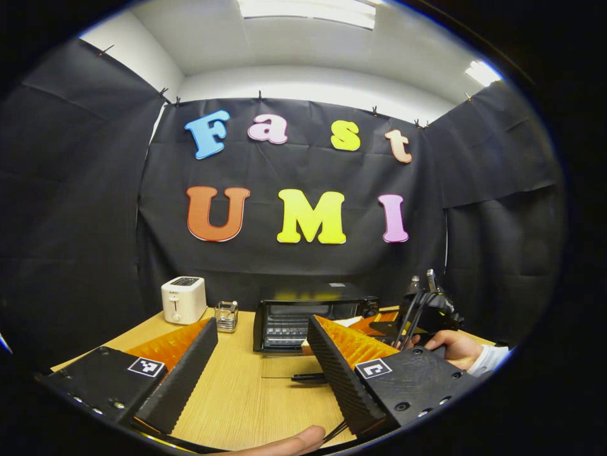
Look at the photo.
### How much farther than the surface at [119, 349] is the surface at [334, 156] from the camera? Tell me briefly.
The surface at [334, 156] is 30.1 inches farther back.

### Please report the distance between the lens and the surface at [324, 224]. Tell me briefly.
37.2 inches.

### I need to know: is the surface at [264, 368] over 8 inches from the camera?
Yep.

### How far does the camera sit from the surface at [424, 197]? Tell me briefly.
41.4 inches, roughly.

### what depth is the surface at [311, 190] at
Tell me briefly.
37.9 inches from the camera.

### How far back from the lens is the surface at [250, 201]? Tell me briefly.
That's 35.5 inches.

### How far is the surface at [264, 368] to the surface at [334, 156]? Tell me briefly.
My estimate is 41.8 inches.

